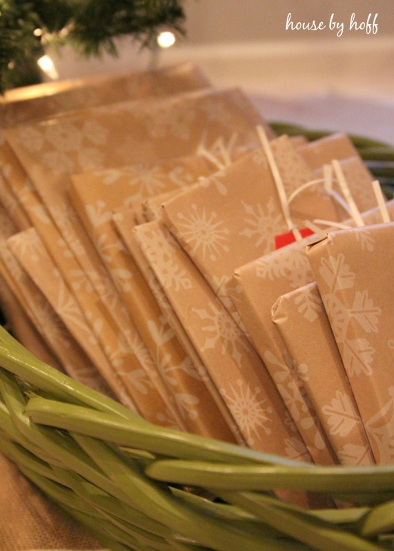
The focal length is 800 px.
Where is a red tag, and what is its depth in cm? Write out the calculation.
Location: (290, 237)
Endpoints: (275, 243), (311, 230)
Span in the image = √((311 - 275)² + (243 - 230)²) = 38 px
Real span ≈ 2.6 cm
Depth = focal length × real span / span in the image = 800 × 2.6 / 38 = 54.7 cm
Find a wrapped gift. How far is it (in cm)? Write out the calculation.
Location: (321, 371)
Endpoints: (291, 291), (359, 463)
Span in the image = √((359 - 291)² + (463 - 291)²) = 185 px
Real span ≈ 10.7 cm
Depth = focal length × real span / span in the image = 800 × 10.7 / 185 = 46.3 cm
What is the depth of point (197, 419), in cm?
51.4
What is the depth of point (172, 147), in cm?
66.0
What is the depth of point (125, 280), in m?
0.544
